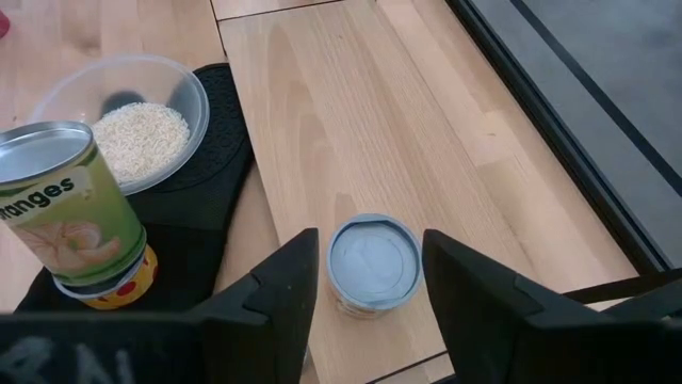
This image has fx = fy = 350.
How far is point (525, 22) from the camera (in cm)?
188.9
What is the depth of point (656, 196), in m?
1.42
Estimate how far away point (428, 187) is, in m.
0.32
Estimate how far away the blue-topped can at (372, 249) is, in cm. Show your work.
Real size ~ 6.6 cm
Edge pixels: (370, 214), (378, 315)
Apparent size = sqrt((378 - 370)**2 + (315 - 214)**2) = 101 px
Depth = focal length * real size / apparent size = 350 * 6.6 / 101 = 22.9 cm
